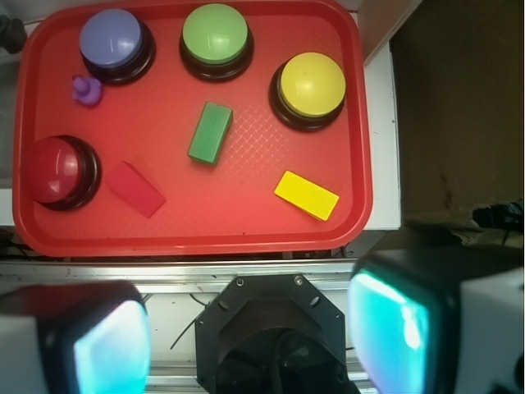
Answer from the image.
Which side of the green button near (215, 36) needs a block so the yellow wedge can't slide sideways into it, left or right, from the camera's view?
Right.
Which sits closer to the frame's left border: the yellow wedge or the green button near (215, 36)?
The green button.
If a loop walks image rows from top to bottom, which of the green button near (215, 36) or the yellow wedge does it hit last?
The yellow wedge.
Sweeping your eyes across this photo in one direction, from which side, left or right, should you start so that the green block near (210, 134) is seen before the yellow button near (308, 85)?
Left.
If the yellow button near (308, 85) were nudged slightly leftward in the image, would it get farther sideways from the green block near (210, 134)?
No.
